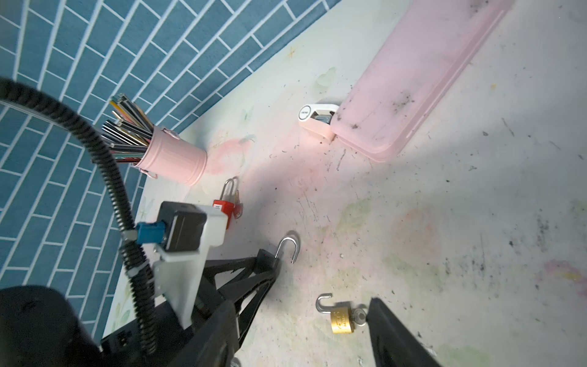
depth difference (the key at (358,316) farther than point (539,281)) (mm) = 57
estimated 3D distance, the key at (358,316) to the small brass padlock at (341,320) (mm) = 17
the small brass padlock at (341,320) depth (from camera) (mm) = 201
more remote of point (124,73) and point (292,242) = point (124,73)
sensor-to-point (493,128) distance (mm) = 183
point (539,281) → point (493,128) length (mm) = 118
